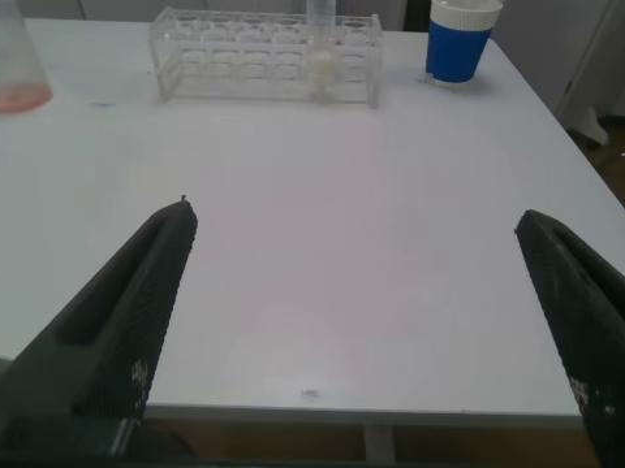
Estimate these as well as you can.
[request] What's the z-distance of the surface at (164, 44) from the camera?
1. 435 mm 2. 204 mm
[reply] 1.
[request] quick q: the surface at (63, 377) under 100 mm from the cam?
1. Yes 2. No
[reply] 1.
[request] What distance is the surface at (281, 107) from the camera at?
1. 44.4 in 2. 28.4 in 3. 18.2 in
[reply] 3.
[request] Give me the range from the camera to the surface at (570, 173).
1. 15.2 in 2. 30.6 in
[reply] 1.
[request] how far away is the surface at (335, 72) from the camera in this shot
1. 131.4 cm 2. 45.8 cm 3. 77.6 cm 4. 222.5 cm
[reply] 2.
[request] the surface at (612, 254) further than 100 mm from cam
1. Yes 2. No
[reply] 1.
